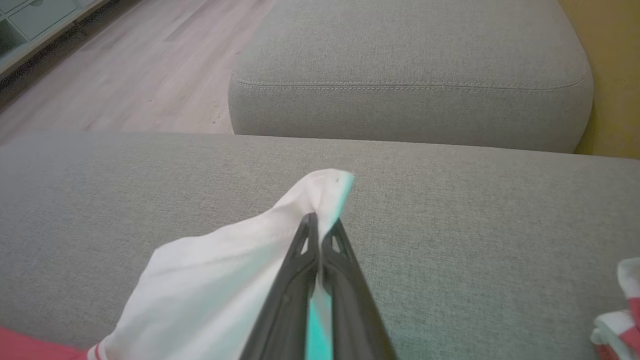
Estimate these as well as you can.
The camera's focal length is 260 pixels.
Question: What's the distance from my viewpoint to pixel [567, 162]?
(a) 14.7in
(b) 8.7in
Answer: (b) 8.7in

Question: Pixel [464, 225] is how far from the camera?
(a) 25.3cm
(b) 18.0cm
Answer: (b) 18.0cm

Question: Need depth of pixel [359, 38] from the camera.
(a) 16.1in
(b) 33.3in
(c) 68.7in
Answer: (a) 16.1in

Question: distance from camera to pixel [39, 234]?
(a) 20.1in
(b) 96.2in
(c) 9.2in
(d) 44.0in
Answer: (c) 9.2in

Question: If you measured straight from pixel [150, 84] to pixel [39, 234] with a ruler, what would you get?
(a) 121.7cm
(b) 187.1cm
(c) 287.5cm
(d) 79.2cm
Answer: (a) 121.7cm

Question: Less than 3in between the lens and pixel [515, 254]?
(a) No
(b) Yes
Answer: (a) No

